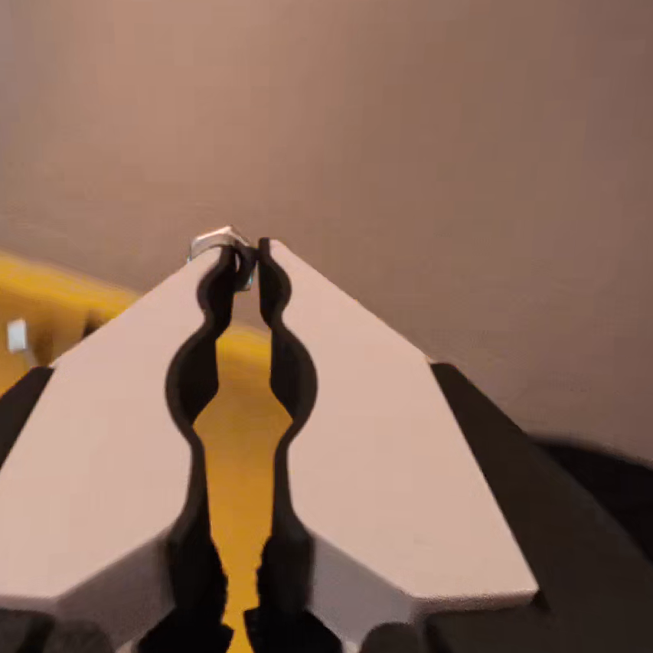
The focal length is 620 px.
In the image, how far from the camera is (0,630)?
0.06 m

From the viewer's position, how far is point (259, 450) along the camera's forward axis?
292 mm

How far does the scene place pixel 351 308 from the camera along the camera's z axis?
0.362 feet

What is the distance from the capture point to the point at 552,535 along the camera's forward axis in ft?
0.25

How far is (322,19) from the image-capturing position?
314 mm

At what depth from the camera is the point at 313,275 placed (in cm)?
11.9

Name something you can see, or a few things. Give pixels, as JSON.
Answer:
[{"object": "small silver hex nut", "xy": [220, 239]}]

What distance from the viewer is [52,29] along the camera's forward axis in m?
0.30

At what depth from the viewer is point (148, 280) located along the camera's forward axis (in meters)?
0.30
